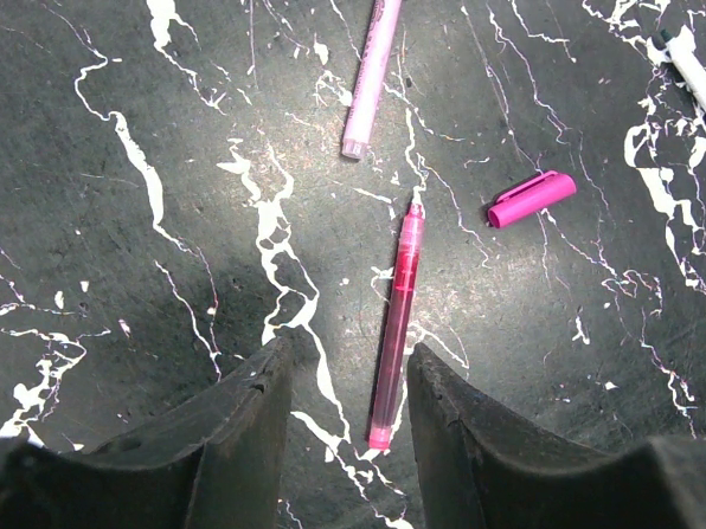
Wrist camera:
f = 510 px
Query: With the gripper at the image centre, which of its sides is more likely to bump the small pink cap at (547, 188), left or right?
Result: right
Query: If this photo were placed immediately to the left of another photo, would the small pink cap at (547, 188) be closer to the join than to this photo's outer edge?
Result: yes
